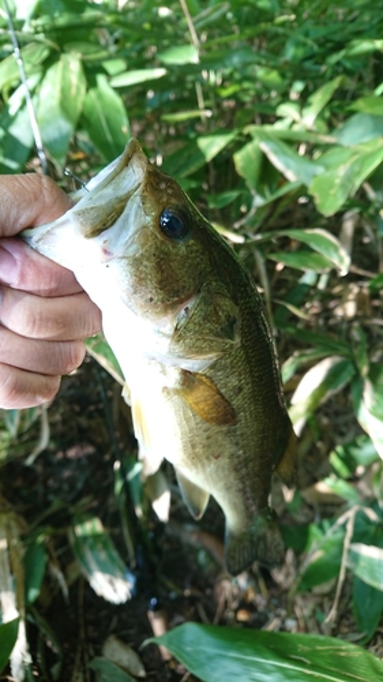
Q1. The green leaf near (x=60, y=104) or the surface at (x=213, y=397): which one is farther away from the camera?
A1. The green leaf near (x=60, y=104).

Q2. The surface at (x=45, y=321) or the surface at (x=341, y=371): which one is farther away from the camera?
A2. The surface at (x=341, y=371).

Q3. does the surface at (x=251, y=472) exceed 900 millimetres in distance from the camera
A3. No.

Q4. Calculate the distance from the green leaf near (x=60, y=104) to the surface at (x=45, y=321). Roughly is fine.
A4. Approx. 276 millimetres.

Q5. Taking depth into account, what's the distance between the surface at (x=341, y=371) and the surface at (x=213, y=397)? Roughly is fine.
A5. Approx. 290 millimetres.

